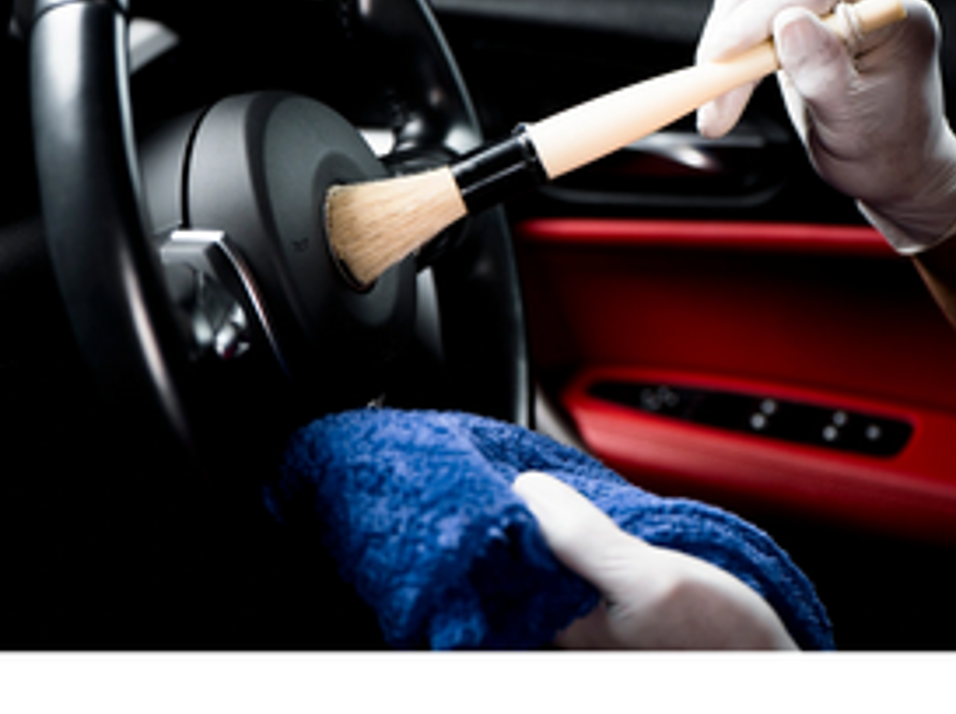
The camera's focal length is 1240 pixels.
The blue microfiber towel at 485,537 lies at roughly 38.7 centimeters from the camera.
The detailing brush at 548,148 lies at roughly 51.0 centimeters from the camera.
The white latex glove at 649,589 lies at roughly 41.6 centimeters from the camera.
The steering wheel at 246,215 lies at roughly 50.0 centimeters from the camera.
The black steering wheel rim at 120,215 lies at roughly 41.4 centimeters from the camera.
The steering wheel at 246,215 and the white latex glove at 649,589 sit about 21.6 centimeters from each other.
